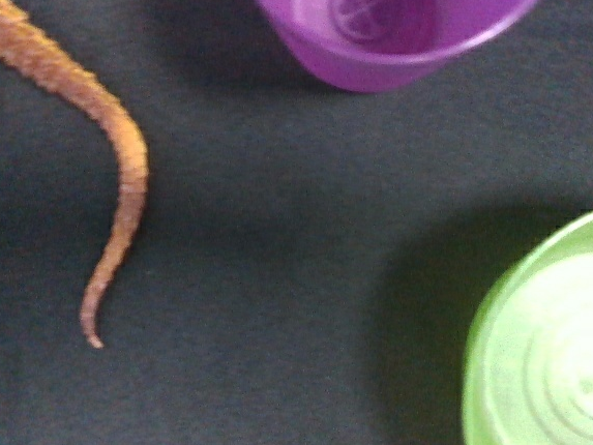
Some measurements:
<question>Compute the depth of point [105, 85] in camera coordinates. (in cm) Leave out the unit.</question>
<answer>21.8</answer>
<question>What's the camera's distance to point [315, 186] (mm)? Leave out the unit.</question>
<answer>217</answer>
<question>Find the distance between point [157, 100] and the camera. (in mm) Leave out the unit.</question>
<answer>218</answer>
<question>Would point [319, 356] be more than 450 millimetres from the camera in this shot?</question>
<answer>No.</answer>
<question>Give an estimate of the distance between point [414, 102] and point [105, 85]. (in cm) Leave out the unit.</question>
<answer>10.7</answer>
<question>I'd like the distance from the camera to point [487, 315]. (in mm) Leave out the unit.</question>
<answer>181</answer>
